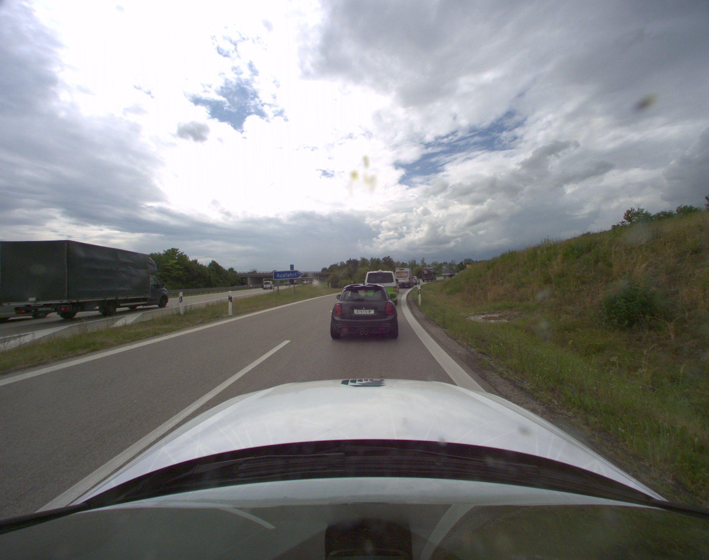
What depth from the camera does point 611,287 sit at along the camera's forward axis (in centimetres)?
637

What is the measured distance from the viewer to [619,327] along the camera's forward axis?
6215 mm

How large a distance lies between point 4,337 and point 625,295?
56.3 feet

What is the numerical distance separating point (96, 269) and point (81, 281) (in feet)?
2.92

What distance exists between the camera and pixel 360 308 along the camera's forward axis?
257 inches

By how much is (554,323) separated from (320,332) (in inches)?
258

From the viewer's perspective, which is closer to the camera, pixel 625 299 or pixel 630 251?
pixel 625 299

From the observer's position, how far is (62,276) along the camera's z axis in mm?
10581

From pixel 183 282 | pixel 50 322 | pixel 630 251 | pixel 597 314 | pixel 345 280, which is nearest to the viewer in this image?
pixel 597 314

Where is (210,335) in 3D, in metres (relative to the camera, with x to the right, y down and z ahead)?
(-4.26, 1.62, 7.58)

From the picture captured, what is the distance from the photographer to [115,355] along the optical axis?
5.67 meters

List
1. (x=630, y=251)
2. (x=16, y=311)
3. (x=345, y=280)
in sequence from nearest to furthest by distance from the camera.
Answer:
(x=630, y=251), (x=16, y=311), (x=345, y=280)

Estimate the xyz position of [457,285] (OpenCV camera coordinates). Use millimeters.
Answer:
(8870, 666, 24036)

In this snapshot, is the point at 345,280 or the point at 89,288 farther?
the point at 345,280

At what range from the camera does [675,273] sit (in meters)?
6.66

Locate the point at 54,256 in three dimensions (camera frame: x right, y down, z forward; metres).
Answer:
(-11.80, -0.83, 10.26)

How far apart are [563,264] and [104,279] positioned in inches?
818

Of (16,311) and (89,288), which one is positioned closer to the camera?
(16,311)

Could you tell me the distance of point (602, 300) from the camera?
6420 mm

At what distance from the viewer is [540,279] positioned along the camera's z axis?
11451mm

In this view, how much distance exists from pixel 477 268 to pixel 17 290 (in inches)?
1112

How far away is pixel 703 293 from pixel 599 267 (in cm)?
404

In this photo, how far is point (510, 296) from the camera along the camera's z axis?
1208cm
